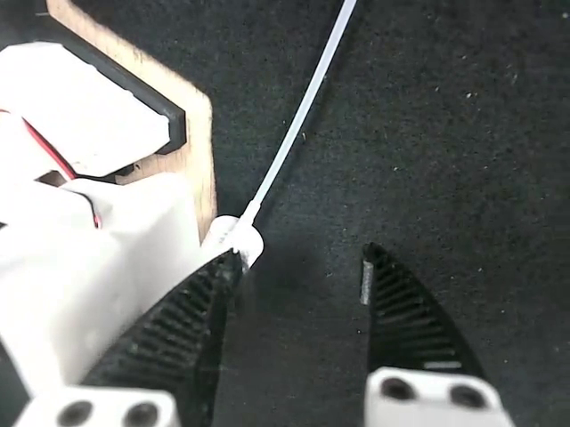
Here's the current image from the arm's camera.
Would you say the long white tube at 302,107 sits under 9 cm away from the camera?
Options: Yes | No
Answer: No
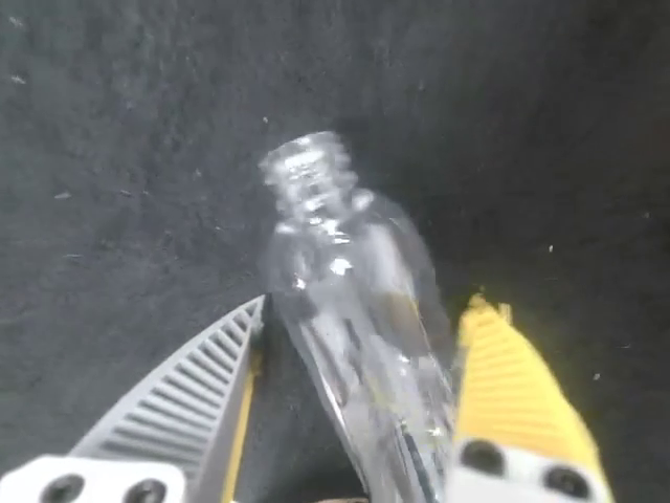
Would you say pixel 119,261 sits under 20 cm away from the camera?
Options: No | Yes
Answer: Yes
